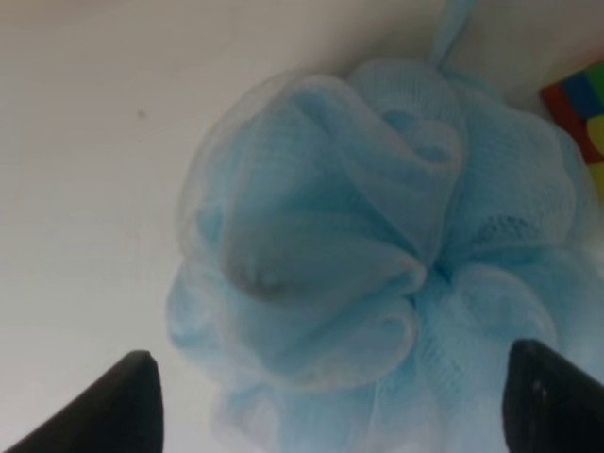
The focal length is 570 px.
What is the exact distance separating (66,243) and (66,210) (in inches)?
0.44

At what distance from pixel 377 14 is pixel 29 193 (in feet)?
0.451

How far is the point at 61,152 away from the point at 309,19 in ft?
0.324

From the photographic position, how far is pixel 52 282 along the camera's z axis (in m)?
0.201

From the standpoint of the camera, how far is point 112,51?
20.3 centimetres

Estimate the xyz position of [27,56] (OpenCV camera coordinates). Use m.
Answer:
(-0.096, -0.058, 0.203)

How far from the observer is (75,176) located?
0.203m

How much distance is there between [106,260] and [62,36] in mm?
80

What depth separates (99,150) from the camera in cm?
20.4

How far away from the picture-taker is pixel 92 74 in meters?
0.203

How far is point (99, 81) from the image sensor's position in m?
0.204

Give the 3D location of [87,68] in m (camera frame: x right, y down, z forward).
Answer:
(-0.075, -0.054, 0.203)

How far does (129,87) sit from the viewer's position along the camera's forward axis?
204mm

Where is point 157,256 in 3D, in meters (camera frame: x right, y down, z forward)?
(-0.051, 0.012, 0.203)

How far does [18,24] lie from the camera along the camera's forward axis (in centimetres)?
20.3

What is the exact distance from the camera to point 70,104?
20.4cm

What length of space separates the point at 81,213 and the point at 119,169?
0.066ft

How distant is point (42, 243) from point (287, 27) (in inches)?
4.49
